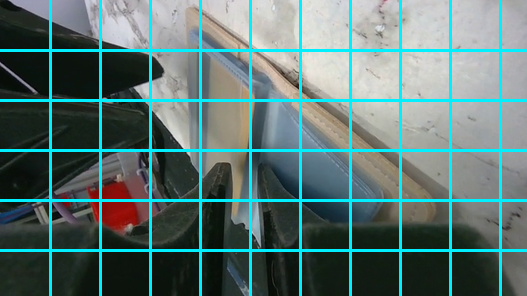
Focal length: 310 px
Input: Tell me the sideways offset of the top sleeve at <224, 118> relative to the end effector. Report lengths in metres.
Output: Left: 0.010 m
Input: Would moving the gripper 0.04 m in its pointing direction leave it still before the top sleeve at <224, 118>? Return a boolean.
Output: False
